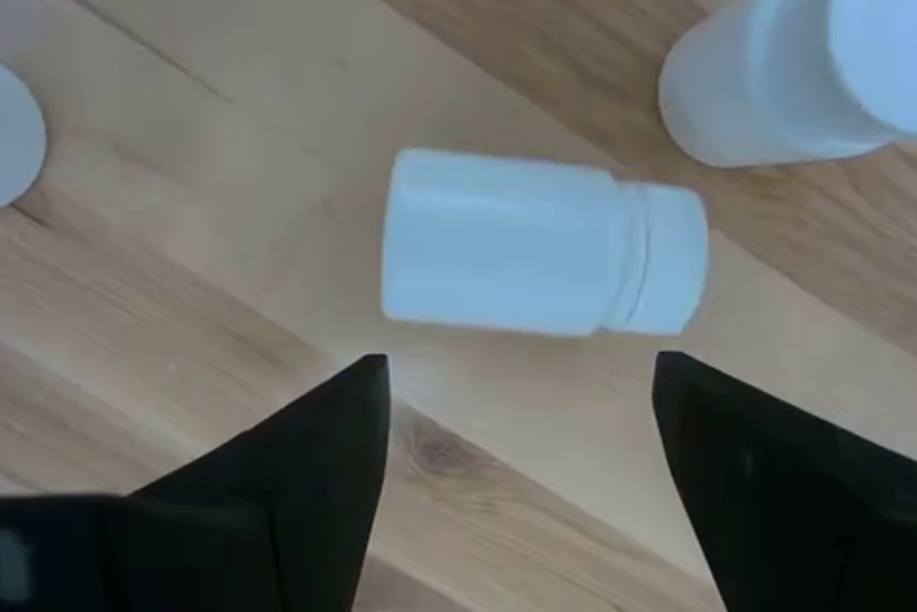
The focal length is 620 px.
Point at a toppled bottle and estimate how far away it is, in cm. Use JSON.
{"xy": [539, 268], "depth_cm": 13.3}
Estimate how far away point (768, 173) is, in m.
0.171
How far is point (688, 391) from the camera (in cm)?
9.1
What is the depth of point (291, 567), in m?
0.064
